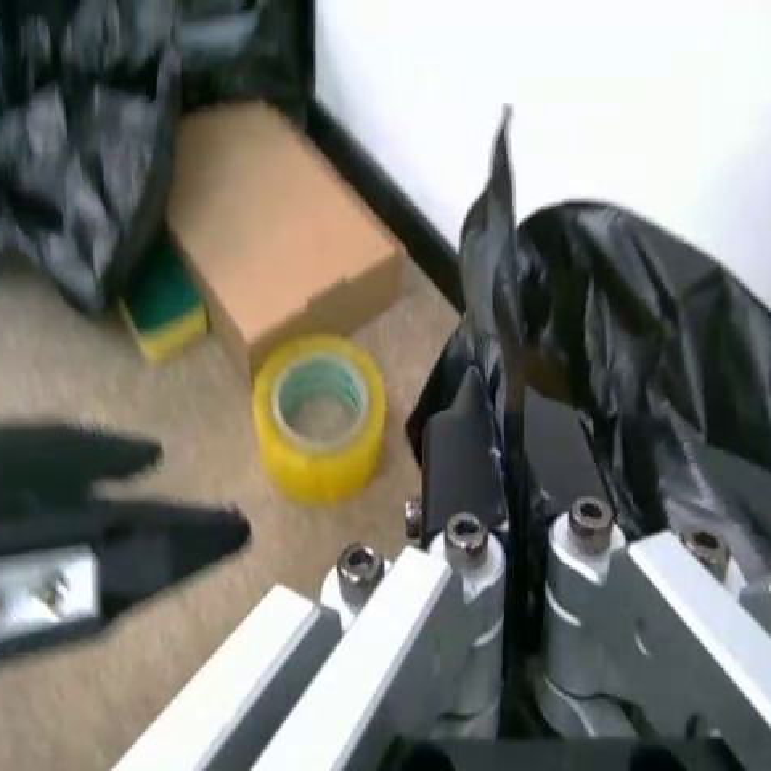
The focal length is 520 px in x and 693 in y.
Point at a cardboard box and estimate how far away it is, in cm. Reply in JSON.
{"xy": [288, 252], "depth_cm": 53.5}
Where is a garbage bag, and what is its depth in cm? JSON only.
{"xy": [598, 312], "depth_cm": 18.8}
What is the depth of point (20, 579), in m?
0.09
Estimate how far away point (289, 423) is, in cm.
49.6
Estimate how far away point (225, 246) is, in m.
0.52
